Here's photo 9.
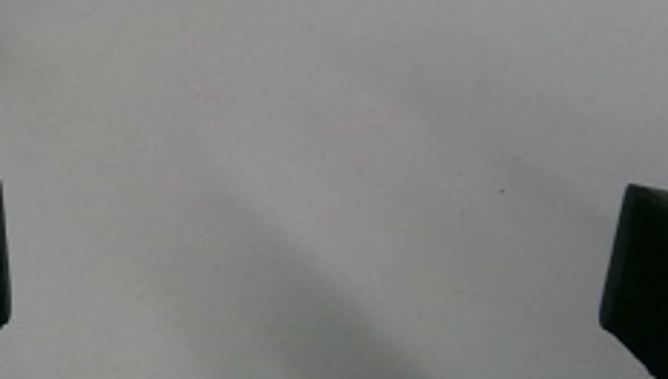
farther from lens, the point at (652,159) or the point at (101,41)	point at (101,41)
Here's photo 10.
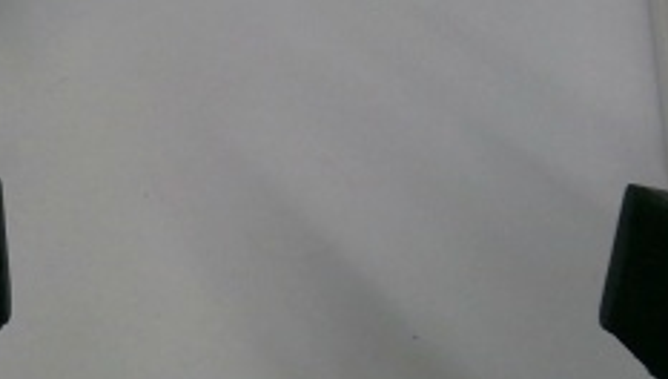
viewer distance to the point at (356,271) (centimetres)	21
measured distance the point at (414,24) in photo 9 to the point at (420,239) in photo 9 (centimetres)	8
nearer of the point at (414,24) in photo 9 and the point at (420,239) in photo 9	point at (420,239) in photo 9
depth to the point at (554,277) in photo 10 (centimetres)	20
